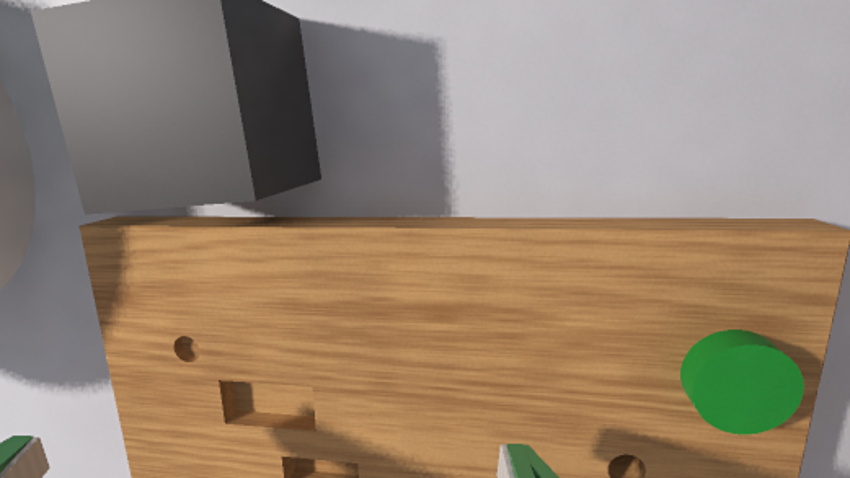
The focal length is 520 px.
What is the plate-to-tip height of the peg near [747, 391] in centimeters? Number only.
0.9
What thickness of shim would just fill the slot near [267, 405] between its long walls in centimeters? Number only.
1.4
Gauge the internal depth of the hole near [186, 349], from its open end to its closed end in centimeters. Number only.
0.4
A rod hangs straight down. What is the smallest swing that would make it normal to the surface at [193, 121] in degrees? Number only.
0
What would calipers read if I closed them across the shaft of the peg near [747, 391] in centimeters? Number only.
2.2
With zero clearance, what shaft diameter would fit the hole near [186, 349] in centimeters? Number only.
0.8
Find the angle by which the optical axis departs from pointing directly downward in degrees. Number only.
15
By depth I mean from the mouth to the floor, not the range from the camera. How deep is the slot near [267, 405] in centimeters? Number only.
0.8
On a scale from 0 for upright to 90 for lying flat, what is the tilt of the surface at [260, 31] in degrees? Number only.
0
